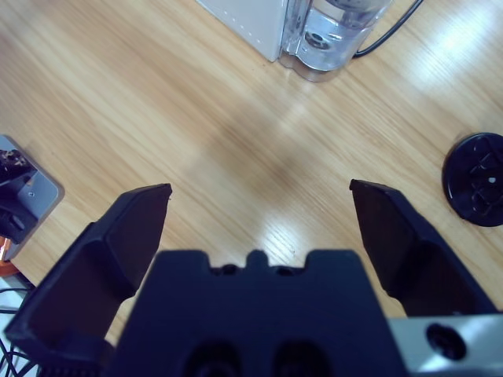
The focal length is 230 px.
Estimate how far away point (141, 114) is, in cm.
27.2
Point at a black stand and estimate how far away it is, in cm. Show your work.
Pixel: (481, 179)
Edge pixels: (472, 135), (472, 222)
Span in pixels = 222 - 135 = 87 px
Actual span ≈ 10.2 cm
Depth = focal length · actual span / span in pixels = 230 · 10.2 / 87 = 27.0 cm
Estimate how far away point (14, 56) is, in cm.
27.1
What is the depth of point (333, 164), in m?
0.275
